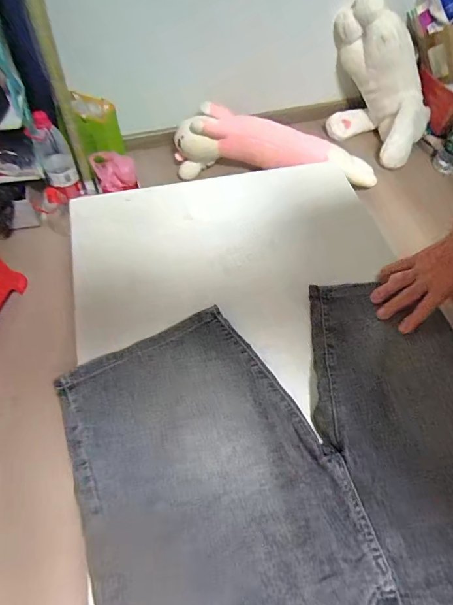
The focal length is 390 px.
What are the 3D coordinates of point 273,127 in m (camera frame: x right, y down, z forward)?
(0.164, -0.612, 1.350)

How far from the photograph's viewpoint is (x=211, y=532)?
1.299 feet

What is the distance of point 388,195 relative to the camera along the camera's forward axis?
152.6 centimetres

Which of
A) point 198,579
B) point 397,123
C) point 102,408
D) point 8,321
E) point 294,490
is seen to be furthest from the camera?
point 397,123

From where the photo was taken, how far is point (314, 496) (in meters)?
0.408

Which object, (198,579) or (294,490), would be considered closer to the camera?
(198,579)

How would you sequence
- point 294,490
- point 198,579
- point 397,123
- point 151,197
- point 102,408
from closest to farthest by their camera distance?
point 198,579 → point 294,490 → point 102,408 → point 151,197 → point 397,123

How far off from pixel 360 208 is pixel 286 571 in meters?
0.621

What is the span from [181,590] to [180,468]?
110mm

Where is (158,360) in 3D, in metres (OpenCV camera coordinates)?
(-0.088, 0.075, 0.499)

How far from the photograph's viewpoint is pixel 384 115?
1.538 m

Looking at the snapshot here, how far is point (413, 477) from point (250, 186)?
0.523 meters

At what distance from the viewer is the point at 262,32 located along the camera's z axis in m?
1.132

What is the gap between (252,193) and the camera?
2.334 ft

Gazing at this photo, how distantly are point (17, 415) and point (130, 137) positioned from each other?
93.8 centimetres

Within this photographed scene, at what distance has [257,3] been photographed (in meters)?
0.986

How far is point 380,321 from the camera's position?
54.9 centimetres

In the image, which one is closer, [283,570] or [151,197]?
[283,570]

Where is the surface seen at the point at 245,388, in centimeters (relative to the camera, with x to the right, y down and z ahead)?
(2.3, 10.7, 48.0)

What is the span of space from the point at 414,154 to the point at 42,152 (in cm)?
132.7

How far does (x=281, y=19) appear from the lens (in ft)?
3.713

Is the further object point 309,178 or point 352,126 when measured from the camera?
point 352,126

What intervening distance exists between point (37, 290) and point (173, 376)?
83.8 cm
